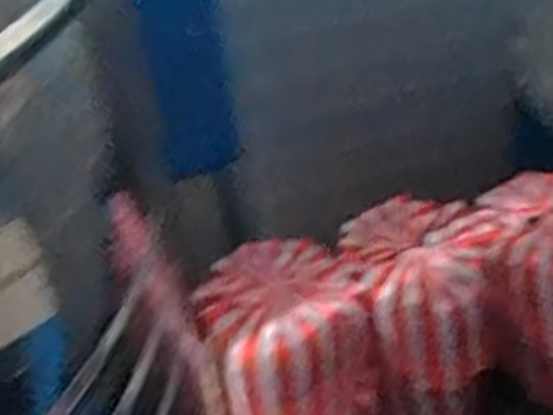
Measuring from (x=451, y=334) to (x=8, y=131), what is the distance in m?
1.184

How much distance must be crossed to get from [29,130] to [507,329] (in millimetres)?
1231

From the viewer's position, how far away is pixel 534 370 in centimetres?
166.3

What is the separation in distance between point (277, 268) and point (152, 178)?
513 mm

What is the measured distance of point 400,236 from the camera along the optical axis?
5.516 ft

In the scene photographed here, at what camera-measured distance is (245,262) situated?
170.5cm

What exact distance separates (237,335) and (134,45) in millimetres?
663

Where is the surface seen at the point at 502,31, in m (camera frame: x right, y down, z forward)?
(0.484, -0.377, 1.824)

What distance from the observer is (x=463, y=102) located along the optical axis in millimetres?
1969

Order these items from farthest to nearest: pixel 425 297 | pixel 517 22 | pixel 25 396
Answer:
pixel 517 22 → pixel 425 297 → pixel 25 396

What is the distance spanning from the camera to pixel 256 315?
159.6 centimetres

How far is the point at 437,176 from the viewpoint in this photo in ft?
6.894

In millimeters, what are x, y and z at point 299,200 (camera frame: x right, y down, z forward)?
(55, -18, 2146)

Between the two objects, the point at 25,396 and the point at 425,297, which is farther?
the point at 425,297

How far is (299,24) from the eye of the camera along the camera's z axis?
1917 millimetres

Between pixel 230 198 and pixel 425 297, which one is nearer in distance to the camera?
pixel 425 297

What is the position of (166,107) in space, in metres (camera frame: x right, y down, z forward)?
(-0.242, -0.223, 1.959)

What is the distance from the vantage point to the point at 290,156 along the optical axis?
2.106 metres

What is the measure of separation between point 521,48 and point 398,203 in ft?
1.420

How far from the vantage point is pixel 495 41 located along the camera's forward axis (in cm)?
185.5

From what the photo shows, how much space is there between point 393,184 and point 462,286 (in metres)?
0.574

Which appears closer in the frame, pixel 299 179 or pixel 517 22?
pixel 517 22

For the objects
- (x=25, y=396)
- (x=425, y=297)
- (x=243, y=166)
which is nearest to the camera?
(x=25, y=396)
